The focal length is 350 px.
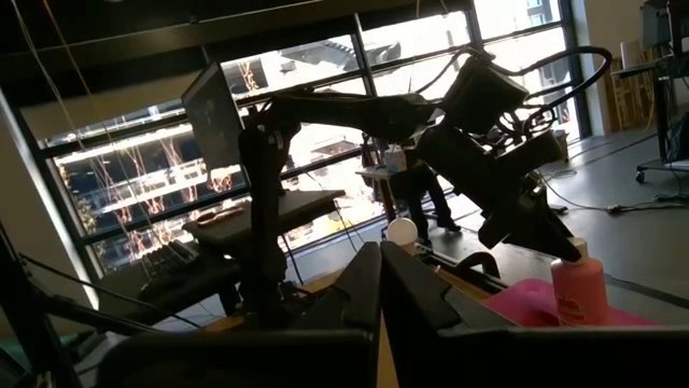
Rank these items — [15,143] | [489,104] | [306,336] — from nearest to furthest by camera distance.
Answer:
[306,336]
[489,104]
[15,143]

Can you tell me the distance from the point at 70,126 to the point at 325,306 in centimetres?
401.9

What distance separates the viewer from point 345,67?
383.0cm

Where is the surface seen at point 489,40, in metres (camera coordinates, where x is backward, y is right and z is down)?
(-4.445, 1.765, -1.975)

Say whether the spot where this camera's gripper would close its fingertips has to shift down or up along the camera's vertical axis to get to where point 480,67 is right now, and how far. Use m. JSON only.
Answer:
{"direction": "up", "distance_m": 0.150}

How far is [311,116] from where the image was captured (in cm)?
49.8

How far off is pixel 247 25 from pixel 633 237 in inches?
143.64

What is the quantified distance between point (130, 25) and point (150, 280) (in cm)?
307.7

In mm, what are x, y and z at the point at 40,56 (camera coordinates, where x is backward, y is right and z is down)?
(-2936, -2650, -1172)

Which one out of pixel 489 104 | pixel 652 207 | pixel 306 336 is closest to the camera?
pixel 306 336

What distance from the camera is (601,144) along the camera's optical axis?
4503 mm

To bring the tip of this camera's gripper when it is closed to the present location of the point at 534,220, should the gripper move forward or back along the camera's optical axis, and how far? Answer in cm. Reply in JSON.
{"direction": "forward", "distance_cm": 25.5}

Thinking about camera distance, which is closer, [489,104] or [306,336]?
[306,336]

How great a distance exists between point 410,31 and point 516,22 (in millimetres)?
1582

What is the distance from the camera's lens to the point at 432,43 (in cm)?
418.2

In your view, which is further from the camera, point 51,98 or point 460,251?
point 51,98

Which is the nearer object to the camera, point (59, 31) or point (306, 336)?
point (306, 336)

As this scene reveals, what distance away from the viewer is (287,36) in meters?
3.605

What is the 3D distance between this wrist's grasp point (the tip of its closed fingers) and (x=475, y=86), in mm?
308

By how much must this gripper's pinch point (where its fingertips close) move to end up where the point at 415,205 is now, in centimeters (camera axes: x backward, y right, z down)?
(-314.5, 58.0, 8.2)

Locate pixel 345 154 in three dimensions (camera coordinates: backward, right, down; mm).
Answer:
(-3718, -70, -424)

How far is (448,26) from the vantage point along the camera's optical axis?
4221mm

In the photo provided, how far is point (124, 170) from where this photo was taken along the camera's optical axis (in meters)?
3.306

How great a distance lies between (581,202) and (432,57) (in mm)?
2323

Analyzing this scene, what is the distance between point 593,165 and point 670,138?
0.855 metres

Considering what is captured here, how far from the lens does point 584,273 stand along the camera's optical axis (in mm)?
364

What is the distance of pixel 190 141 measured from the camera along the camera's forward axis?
3443 mm
